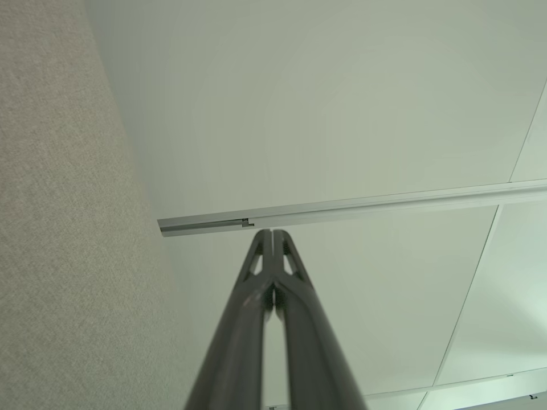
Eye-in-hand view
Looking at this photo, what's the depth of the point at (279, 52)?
476 millimeters

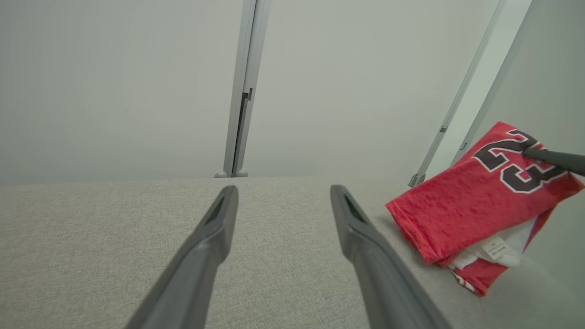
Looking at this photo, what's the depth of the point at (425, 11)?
758 millimeters

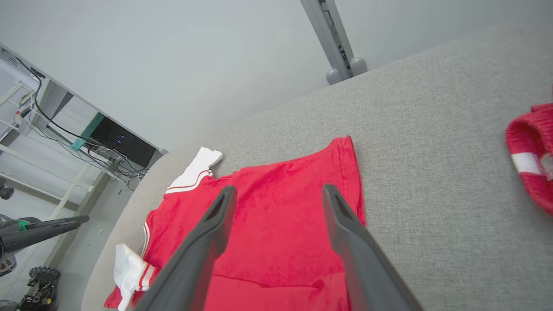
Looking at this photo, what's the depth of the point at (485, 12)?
414 millimeters

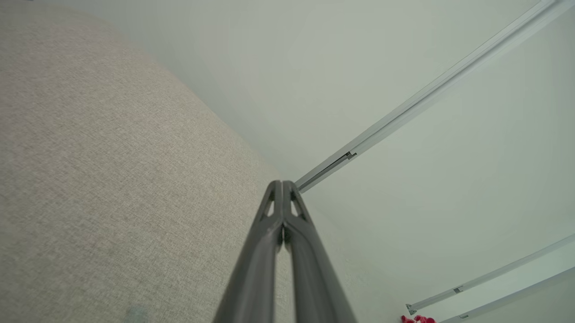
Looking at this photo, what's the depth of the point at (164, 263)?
169 millimeters

